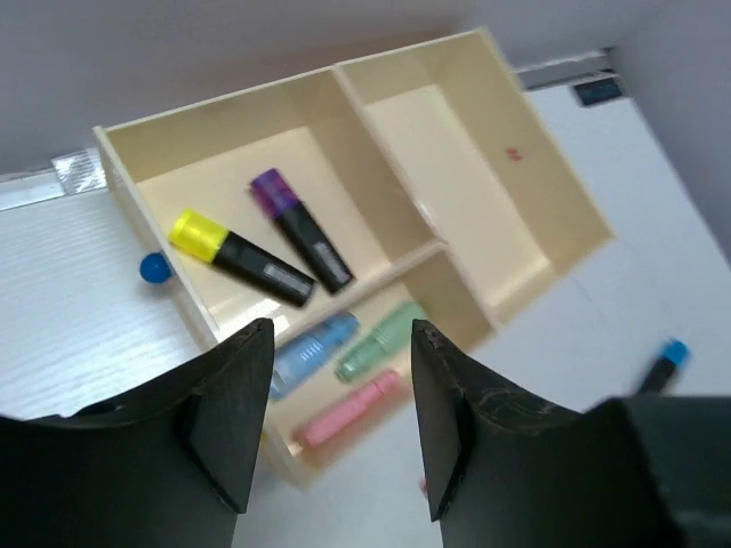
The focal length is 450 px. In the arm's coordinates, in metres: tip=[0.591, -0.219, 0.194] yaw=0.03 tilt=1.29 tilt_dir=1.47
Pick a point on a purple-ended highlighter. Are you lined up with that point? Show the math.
Purple-ended highlighter: pixel (275, 196)
Where the gripper would land, going straight down: (245, 392)
Gap right in the picture: about 0.004 m
Gap up in the picture: about 0.137 m
Picture right, in the arm's axes = (cos(yaw), sin(yaw)) = (cos(0.03), sin(0.03)) = (1.000, 0.030)
Picture up, in the arm's axes = (-sin(yaw), cos(yaw)) = (-0.030, 1.000)
Move = gap right * picture right + gap up * picture up = 0.004 * (1.000, 0.030) + 0.137 * (-0.030, 1.000) = (0.000, 0.137) m
New position = tip + move = (0.591, -0.219) + (0.000, 0.137) = (0.591, -0.082) m
Length of the move = sqrt(0.000^2 + 0.137^2) = 0.137 m
Lined up (within 0.02 m)? 0.137 >= 0.02, so no
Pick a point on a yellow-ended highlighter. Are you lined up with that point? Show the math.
Yellow-ended highlighter: pixel (197, 234)
Where the gripper would land, going straight down: (245, 392)
Gap right in the picture: about -0.046 m
Gap up in the picture: about 0.097 m
Picture right, in the arm's axes = (cos(yaw), sin(yaw)) = (cos(0.03), sin(0.03)) = (1.000, 0.030)
Picture up, in the arm's axes = (-sin(yaw), cos(yaw)) = (-0.030, 1.000)
Move = gap right * picture right + gap up * picture up = -0.046 * (1.000, 0.030) + 0.097 * (-0.030, 1.000) = (-0.049, 0.096) m
New position = tip + move = (0.591, -0.219) + (-0.049, 0.096) = (0.542, -0.123) m
Length of the move = sqrt((-0.049)^2 + 0.096^2) = 0.108 m
Lined up (within 0.02 m)? 0.108 >= 0.02, so no
